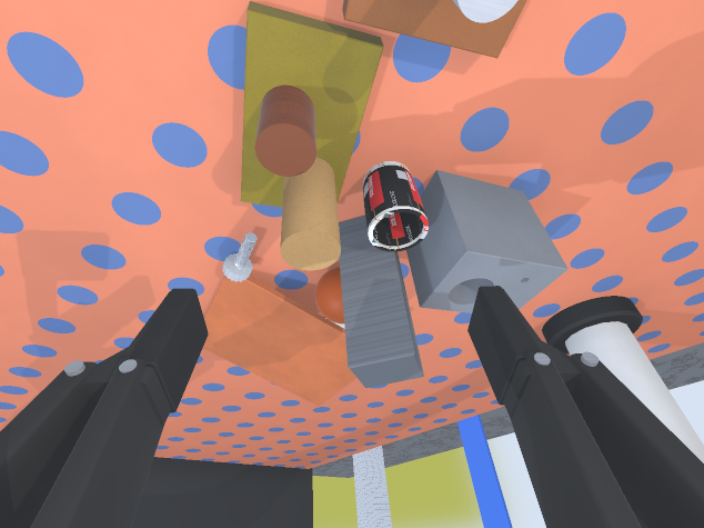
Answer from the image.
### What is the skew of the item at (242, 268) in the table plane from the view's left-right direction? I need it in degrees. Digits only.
62

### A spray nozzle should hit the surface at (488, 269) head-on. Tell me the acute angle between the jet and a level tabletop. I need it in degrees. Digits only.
90

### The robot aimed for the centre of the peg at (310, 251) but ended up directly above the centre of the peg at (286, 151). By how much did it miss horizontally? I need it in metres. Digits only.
0.038

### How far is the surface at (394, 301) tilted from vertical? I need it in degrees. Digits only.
0

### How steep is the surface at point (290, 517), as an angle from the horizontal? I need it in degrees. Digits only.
90

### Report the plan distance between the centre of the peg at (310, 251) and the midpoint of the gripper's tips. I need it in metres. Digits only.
0.011

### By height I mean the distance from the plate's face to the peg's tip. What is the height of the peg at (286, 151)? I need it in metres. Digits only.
0.032

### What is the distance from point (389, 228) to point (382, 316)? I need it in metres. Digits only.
0.054

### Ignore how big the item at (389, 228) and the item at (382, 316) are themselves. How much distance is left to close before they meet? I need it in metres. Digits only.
0.006

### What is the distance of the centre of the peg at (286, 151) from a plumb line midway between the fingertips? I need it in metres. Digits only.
0.044

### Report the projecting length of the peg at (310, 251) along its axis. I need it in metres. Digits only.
0.054

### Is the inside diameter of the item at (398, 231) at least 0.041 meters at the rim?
No.

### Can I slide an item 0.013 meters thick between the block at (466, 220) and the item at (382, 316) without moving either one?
No.

